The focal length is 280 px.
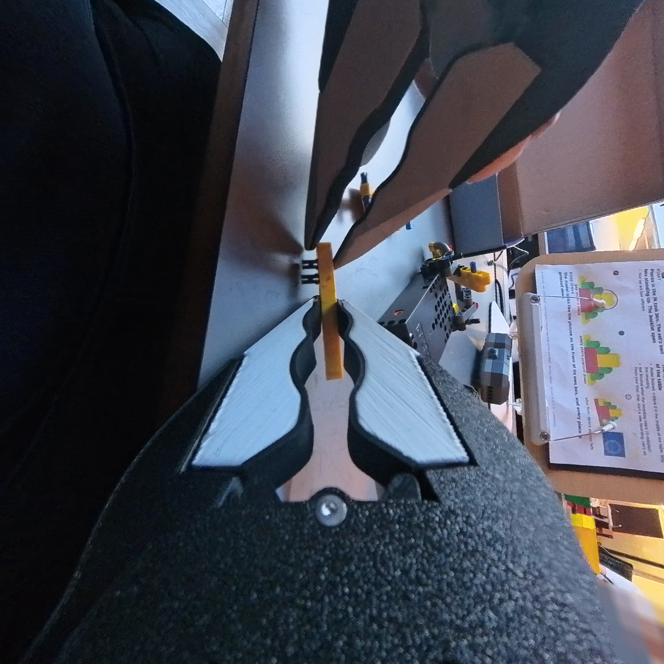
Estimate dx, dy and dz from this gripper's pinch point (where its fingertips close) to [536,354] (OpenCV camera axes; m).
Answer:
(0.287, 0.046, 0.239)

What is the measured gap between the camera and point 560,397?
387 mm

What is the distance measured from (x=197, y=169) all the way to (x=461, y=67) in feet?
0.539

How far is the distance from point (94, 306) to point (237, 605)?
0.440 feet

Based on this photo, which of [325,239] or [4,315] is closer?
[4,315]

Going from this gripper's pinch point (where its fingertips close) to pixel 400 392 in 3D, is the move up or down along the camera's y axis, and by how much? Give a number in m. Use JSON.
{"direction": "down", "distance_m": 0.032}

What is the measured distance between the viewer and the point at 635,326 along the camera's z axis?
1.261ft

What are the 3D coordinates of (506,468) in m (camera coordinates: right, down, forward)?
(0.039, 0.031, 0.063)

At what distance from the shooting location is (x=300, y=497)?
13.6 cm

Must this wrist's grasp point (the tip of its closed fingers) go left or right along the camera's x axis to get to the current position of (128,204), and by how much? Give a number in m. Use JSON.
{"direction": "left", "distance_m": 0.100}

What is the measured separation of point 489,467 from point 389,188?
106 millimetres

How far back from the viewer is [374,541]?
0.047 meters

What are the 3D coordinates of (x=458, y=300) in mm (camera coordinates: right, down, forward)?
(136, -34, 299)

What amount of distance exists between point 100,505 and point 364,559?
150 millimetres

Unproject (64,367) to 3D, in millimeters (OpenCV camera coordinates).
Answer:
(-112, 15, 117)

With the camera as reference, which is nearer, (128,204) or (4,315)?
(4,315)

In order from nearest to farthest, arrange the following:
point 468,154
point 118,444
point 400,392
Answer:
point 400,392 < point 468,154 < point 118,444

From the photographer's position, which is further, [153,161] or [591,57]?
[153,161]

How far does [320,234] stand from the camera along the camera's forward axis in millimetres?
141

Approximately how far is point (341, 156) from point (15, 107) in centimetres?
10.2

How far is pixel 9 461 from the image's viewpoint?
0.108 m

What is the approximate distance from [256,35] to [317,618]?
0.214 m

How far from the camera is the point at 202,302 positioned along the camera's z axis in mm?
113

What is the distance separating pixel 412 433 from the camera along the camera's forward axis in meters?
0.071

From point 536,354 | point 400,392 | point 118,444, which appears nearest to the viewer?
point 400,392

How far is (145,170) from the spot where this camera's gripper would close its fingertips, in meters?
0.129

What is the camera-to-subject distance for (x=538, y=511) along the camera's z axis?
5.6 cm
